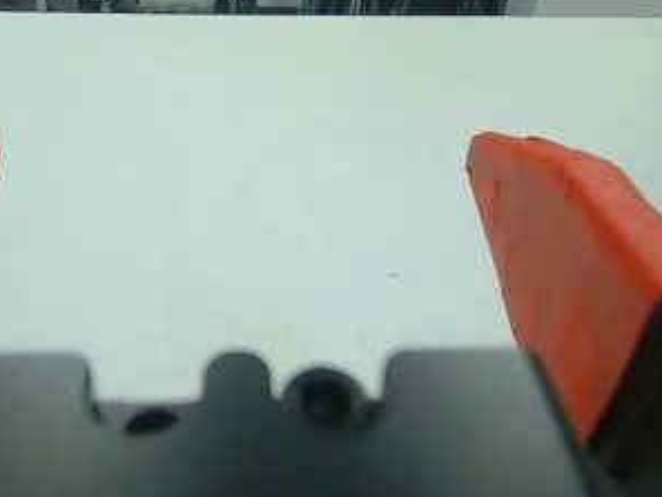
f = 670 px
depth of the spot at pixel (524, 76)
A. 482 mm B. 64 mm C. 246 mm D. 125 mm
A
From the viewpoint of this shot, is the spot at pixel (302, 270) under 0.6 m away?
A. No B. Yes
B
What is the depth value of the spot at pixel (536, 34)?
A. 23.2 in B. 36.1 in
A
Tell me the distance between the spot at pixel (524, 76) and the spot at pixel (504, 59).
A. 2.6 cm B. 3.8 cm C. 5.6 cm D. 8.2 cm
B
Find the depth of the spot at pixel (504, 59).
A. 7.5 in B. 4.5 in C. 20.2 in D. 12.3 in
C
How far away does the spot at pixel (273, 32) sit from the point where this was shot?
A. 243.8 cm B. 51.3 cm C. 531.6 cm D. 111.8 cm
B
